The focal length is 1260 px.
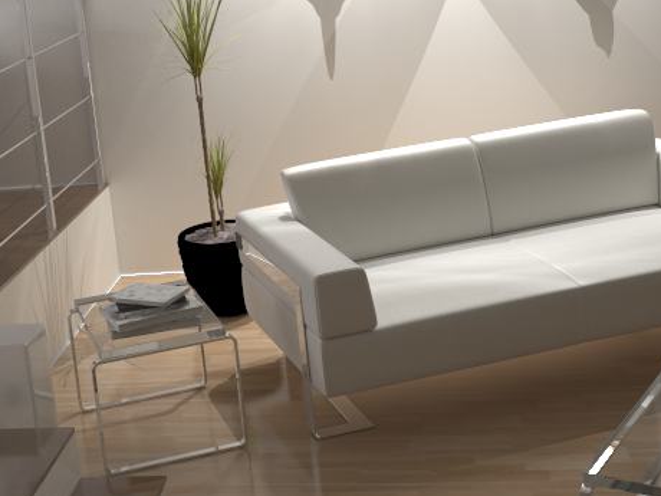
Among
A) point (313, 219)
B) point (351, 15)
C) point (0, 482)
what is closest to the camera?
point (0, 482)

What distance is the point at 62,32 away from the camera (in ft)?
18.5

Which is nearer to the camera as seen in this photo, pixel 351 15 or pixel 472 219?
pixel 472 219

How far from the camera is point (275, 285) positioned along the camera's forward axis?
14.1ft

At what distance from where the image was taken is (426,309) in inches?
160

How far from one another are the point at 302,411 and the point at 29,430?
105cm

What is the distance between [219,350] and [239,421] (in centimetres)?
67

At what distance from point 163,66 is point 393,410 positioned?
2.11 metres

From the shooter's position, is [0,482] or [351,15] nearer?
[0,482]

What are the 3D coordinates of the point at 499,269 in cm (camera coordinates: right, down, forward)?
(55, 6, 433)

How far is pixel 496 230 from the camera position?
4.72m

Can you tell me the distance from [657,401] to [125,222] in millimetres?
2938

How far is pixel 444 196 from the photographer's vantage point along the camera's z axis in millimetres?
4638

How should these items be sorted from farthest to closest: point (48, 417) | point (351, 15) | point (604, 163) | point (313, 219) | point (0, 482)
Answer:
point (351, 15), point (604, 163), point (313, 219), point (48, 417), point (0, 482)

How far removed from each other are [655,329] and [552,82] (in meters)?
1.24

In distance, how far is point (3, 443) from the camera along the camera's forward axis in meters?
3.56

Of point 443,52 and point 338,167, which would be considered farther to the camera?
point 443,52

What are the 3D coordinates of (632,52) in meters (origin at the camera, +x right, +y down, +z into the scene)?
(1.28, -0.83, 5.44)

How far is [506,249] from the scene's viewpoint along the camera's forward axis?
4533 mm

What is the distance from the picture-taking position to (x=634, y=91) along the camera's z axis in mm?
5494

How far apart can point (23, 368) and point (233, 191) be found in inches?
84.0

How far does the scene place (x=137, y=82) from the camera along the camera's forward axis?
18.6ft

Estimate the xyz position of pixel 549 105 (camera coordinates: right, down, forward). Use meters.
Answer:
(0.94, -0.62, 5.54)
